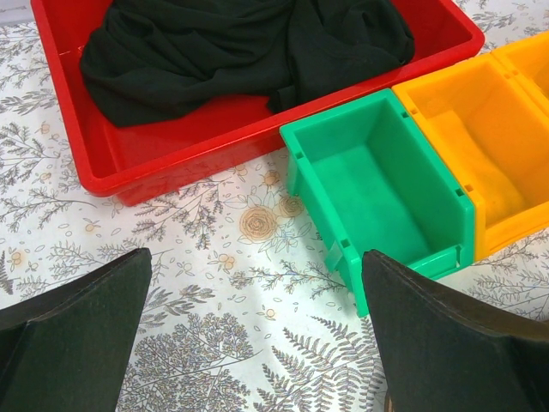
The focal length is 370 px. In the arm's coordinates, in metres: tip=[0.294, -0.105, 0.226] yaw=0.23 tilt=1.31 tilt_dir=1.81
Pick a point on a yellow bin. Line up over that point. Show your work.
Yellow bin: at (511, 156)
Where the gripper would land: (264, 329)
Gap right in the picture ≈ 0.263 m
Gap up in the picture ≈ 0.173 m
Picture right, in the arm's axes = (cos(yaw), sin(yaw)) = (cos(0.23), sin(0.23)) = (0.974, 0.228)
Picture up, in the arm's axes = (-sin(yaw), cos(yaw)) = (-0.228, 0.974)
Move = gap right × picture right + gap up × picture up = 0.263 × (0.974, 0.228) + 0.173 × (-0.228, 0.974) = (0.217, 0.228) m
Goal = tip + move = (0.294, -0.105) + (0.217, 0.228) = (0.511, 0.123) m
Distance to move = √(0.217² + 0.228²) = 0.315 m
Already lined up (within 0.02 m)? 0.315 ≥ 0.02, so no
